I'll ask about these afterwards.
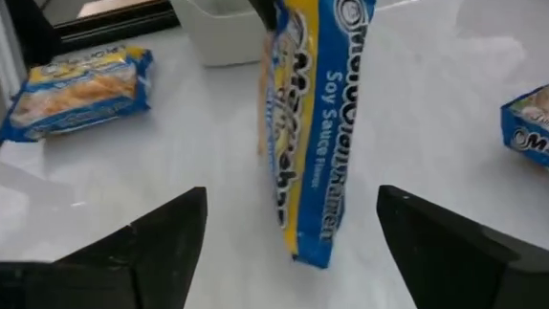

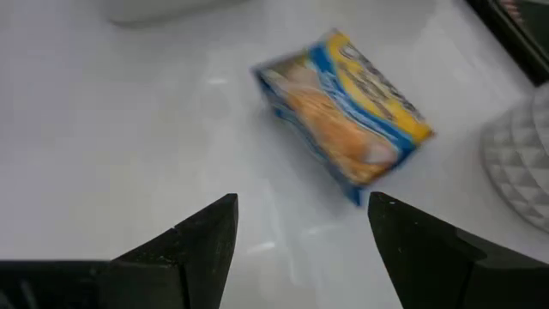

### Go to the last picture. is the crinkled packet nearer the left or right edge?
Right.

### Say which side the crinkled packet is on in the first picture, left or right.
Left.

